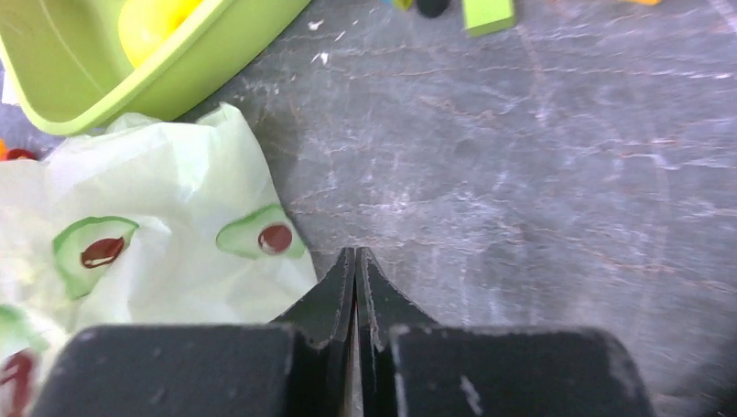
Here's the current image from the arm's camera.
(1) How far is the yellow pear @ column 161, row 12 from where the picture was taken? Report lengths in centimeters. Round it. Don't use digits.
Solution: Twenty-four centimetres.
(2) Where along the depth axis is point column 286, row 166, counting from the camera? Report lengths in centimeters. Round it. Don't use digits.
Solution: Twenty-eight centimetres.
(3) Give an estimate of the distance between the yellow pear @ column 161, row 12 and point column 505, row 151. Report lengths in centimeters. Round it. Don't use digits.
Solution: Twenty-two centimetres.
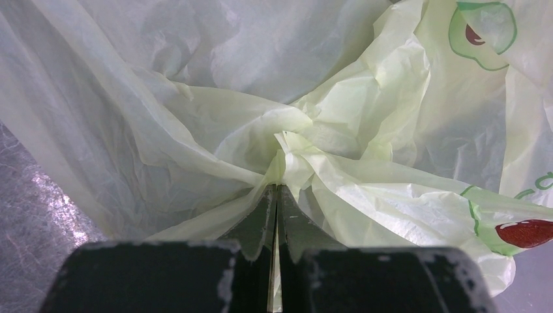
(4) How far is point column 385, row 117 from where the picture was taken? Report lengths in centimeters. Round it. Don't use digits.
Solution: Nineteen centimetres.
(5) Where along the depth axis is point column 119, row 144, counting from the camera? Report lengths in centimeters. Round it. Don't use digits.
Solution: Fourteen centimetres.
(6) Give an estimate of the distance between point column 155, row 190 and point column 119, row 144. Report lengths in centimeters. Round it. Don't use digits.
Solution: Three centimetres.
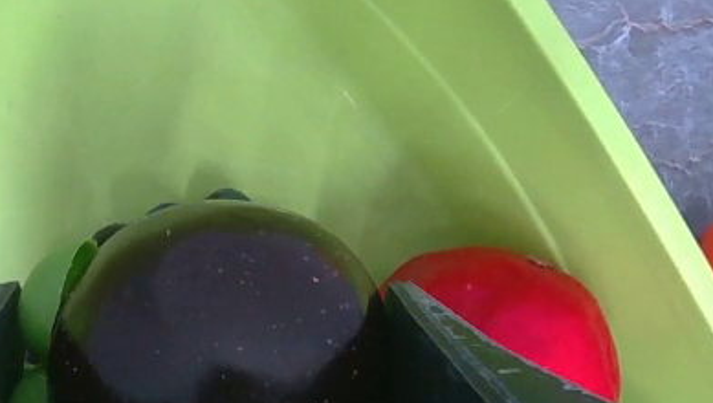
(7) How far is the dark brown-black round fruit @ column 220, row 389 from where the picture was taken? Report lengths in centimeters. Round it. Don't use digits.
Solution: Eleven centimetres.
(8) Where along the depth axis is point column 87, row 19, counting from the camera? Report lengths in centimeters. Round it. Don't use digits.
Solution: Twenty-three centimetres.
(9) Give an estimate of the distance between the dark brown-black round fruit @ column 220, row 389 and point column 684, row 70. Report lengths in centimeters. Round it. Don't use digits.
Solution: Twenty-six centimetres.
